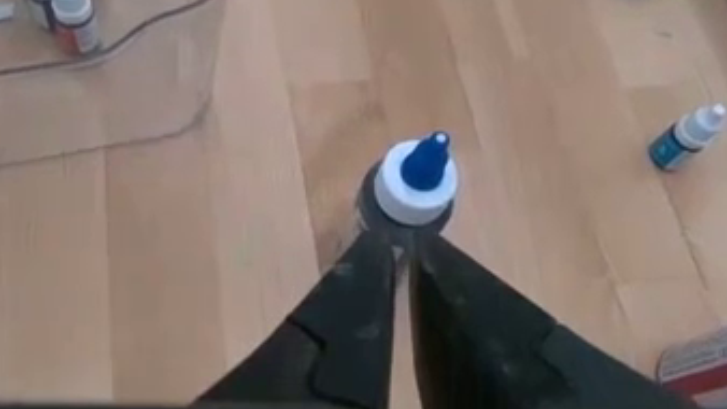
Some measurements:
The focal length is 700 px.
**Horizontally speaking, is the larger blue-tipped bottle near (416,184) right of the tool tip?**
Yes

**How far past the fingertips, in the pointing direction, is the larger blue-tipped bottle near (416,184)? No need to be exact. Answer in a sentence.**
Looking down the gripper's axis, the fingertips are behind the larger blue-tipped bottle near (416,184) by 5 inches.

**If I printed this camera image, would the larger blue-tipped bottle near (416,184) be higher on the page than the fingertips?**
Yes.

